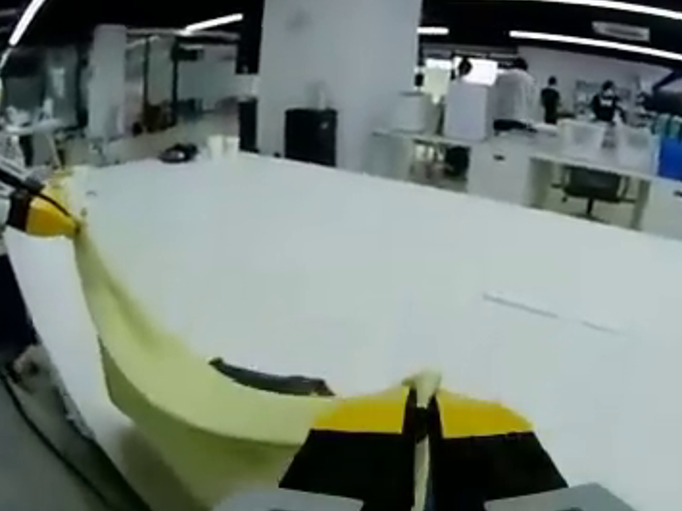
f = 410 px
What's the distance to point <508, 442> from the camera position? Report lengths in m.
Approximately 0.081 m.
Give me the depth of point <287, 41>. Report lengths in m.
Approximately 3.086 m.
Guess how far point <354, 27> is from the lens. Report lengths in m.
Approximately 2.689 m.
Is point <583, 243> less than 2 m from the camera? Answer yes or no.
Yes.
the depth at point <606, 210>? Report lengths in m.
Approximately 2.889 m.
Tell me how far into the scene point <656, 392> sits, measured from the camera. Report lengths in m.
Approximately 0.384 m.
What is the direct line distance between point <498, 231> and point <508, 442>? Report lengths in m.
Approximately 0.936 m.
